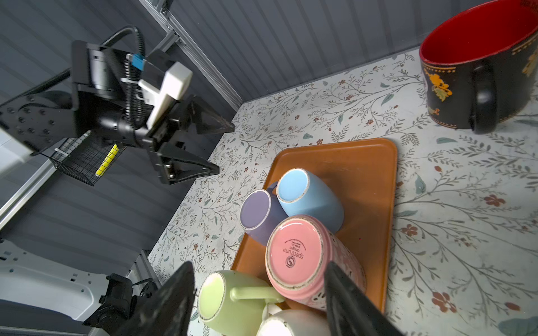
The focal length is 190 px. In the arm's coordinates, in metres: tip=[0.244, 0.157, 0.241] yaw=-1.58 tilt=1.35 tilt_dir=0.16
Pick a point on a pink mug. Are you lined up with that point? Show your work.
Pink mug: pixel (294, 255)
Going straight down, the gripper lands at: (372, 334)
Error right in the image ~ -0.035 m
Error up in the image ~ 0.056 m
Image right, in the arm's axes = (cos(yaw), sin(yaw)) = (cos(-1.58), sin(-1.58)) = (-0.009, -1.000)
Image up, in the arm's axes = (-sin(yaw), cos(yaw)) = (1.000, -0.009)
Move = error right * image right + error up * image up = -0.035 * (-0.009, -1.000) + 0.056 * (1.000, -0.009) = (0.056, 0.034) m
Target = tip + move = (0.244, 0.157) + (0.056, 0.034) = (0.300, 0.191) m
Distance to move = sqrt(0.056**2 + 0.034**2) = 0.066 m
Lined up (within 0.02 m)? 0.066 >= 0.02, so no
